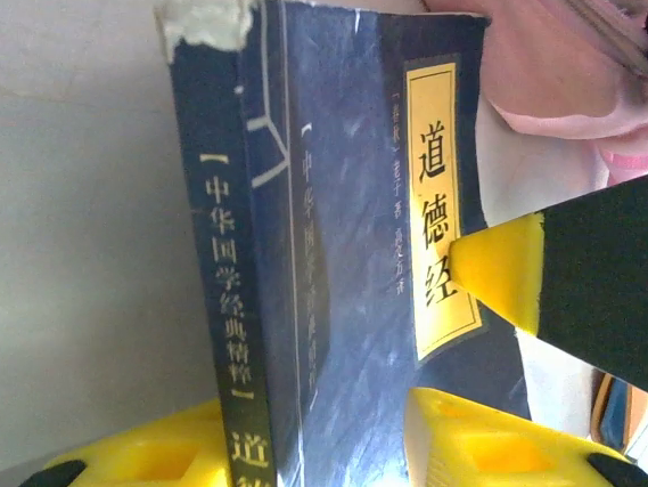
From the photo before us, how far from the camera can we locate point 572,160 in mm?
237

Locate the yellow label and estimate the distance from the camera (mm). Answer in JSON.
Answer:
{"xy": [441, 200], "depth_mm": 143}

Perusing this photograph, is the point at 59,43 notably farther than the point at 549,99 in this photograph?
No

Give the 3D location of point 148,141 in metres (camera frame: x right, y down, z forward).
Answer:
(-0.035, -0.020, 0.091)

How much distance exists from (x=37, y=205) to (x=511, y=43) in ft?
0.48

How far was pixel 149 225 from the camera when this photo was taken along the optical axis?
93mm

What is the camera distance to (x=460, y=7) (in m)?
0.14

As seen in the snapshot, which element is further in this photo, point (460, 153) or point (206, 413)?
point (460, 153)

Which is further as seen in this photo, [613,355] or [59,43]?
[613,355]

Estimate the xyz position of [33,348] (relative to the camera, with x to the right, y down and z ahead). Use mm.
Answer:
(-53, 19, 81)

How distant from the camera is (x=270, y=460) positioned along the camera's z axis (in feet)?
0.21

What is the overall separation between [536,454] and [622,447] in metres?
0.34

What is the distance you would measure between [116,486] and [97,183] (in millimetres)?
53

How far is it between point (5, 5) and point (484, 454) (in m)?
0.11

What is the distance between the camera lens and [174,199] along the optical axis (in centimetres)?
9.6

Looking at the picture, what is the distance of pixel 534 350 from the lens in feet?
0.79

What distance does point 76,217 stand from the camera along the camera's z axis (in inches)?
3.29

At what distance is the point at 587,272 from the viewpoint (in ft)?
0.40
